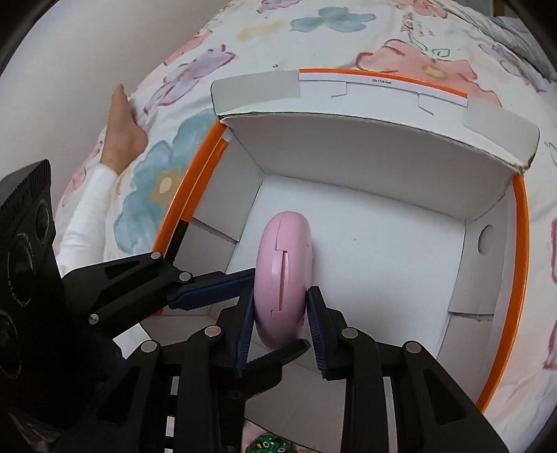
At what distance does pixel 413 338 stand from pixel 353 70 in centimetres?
30.1

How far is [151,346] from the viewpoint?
0.065 meters

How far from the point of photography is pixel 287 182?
0.211 metres

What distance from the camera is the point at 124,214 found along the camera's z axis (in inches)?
10.21

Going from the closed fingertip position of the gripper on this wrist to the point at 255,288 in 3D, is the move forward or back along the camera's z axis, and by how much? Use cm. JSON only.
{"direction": "back", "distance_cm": 2.3}

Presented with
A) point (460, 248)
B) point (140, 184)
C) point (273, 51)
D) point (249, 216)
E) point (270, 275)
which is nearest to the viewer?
point (270, 275)

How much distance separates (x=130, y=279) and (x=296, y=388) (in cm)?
15.1

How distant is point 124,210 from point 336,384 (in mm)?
345

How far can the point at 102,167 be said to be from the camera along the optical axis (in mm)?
316

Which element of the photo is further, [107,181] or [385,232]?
[107,181]

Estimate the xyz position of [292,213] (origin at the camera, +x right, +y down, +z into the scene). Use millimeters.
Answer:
(8, -13, 127)

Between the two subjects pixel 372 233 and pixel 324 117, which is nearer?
pixel 324 117

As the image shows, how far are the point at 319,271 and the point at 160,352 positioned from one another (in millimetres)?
139

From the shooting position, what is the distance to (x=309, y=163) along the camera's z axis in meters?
0.169

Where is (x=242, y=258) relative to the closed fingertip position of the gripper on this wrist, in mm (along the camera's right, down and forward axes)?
(-36, -14, 77)

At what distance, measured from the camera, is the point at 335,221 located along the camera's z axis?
18.5 centimetres

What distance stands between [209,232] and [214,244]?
0.015m

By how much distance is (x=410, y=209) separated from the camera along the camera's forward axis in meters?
0.163

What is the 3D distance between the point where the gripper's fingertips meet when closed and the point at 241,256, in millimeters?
88

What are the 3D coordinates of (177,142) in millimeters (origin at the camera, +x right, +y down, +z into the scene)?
(-149, -137, 270)

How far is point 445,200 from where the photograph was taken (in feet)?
0.392

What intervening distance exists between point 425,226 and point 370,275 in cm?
6.7

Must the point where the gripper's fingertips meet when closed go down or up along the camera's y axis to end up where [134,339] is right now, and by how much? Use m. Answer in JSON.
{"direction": "down", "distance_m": 0.104}

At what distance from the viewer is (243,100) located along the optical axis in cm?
16.7

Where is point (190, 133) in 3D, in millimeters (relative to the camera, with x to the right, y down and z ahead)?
(-125, -145, 263)

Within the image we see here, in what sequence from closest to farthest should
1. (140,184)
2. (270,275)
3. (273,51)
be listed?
(270,275)
(140,184)
(273,51)
